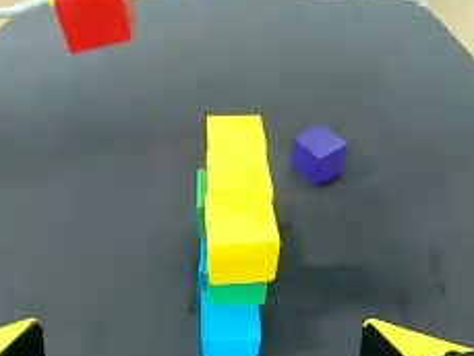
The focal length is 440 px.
Q1. A bar sliding in from the right side of the image would reach which one last, the red cube at pixel 92,3 or the purple cube at pixel 317,147?
A) the red cube B) the purple cube
A1. A)

Q2. If a sonar at the camera pinged, whose echo would come back last, the yellow cube at pixel 243,245 or the purple cube at pixel 317,147?
A) the purple cube B) the yellow cube
A2. A)

Q3. Copying the photo's arrangement of the yellow cube at pixel 243,245 and the red cube at pixel 92,3 onto a shelf, which side would the red cube at pixel 92,3 occupy, right or left?
A) right B) left
A3. B)

Q4. If the purple cube at pixel 317,147 were in the middle of the frame, which direction, left or right, would the camera turn to put the yellow cube at pixel 243,245 there instead?
A) left B) right
A4. A)

Q5. Under the convention that brightness falls off with distance from the lens in a depth image, which object shows up more dimly, the purple cube at pixel 317,147 or the red cube at pixel 92,3?
A) the red cube B) the purple cube
A5. B)

